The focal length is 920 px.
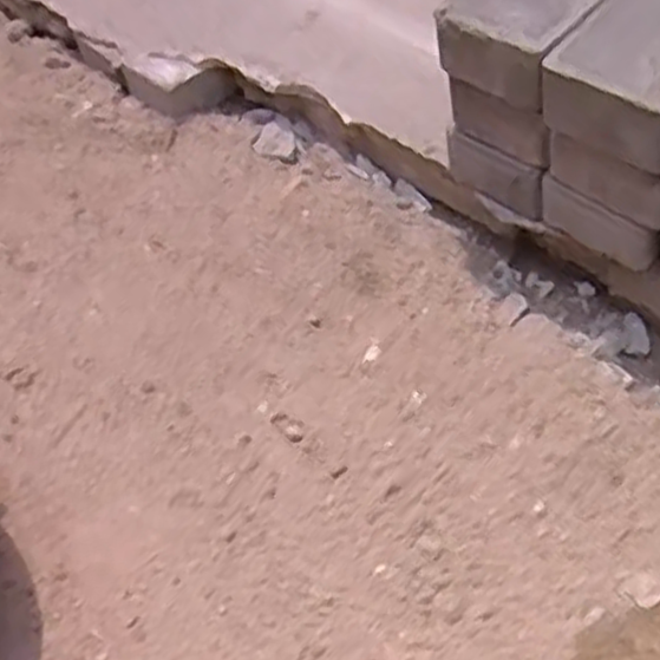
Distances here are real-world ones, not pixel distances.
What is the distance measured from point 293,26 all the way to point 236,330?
0.369m

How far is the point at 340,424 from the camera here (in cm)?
76.8

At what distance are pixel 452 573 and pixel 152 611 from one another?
220 millimetres

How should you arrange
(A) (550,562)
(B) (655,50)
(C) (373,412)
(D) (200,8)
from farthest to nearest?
(D) (200,8) → (C) (373,412) → (A) (550,562) → (B) (655,50)

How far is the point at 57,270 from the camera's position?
2.966 feet

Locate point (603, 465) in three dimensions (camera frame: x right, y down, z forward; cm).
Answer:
(21.5, 10.7, 71.6)

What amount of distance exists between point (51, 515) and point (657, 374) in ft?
1.662

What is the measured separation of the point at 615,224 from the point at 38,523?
516 mm

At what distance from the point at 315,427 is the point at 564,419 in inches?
8.08

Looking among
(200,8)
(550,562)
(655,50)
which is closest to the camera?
(655,50)

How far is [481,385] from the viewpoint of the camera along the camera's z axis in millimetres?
774

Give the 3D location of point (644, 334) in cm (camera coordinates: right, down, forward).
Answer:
(26.8, 0.4, 77.1)

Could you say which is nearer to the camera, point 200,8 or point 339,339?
point 339,339

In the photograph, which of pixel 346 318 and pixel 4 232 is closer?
pixel 346 318

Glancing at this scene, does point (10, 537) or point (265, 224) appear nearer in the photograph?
point (10, 537)

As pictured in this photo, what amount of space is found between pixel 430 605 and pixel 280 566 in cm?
11.6

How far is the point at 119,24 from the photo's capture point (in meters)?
1.108

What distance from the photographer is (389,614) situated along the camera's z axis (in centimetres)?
66.5

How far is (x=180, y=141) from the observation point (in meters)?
1.028

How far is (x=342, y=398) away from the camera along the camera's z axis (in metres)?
0.788

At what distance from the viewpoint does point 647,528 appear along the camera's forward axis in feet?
2.254

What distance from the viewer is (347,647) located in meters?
0.653

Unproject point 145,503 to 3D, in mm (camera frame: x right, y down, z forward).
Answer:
(-146, 137, 741)
